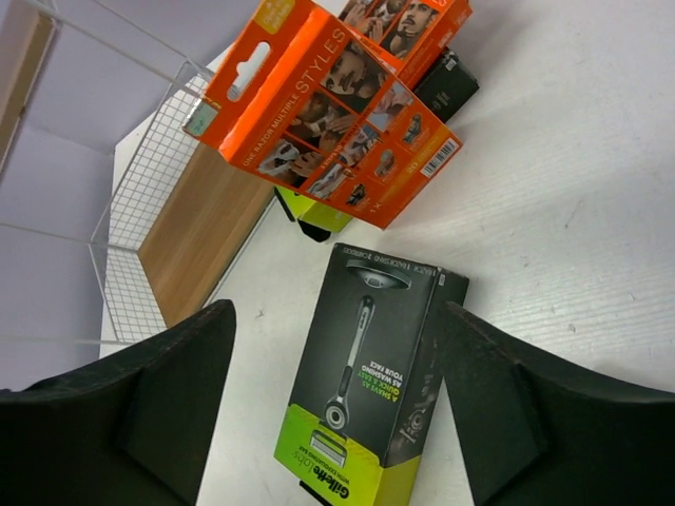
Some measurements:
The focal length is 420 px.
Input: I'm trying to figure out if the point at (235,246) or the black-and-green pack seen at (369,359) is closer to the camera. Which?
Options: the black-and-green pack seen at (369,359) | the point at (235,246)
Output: the black-and-green pack seen at (369,359)
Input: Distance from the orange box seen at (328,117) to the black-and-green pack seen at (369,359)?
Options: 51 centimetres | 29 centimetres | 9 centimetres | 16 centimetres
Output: 16 centimetres
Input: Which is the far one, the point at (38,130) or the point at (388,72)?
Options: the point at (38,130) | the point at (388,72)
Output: the point at (38,130)
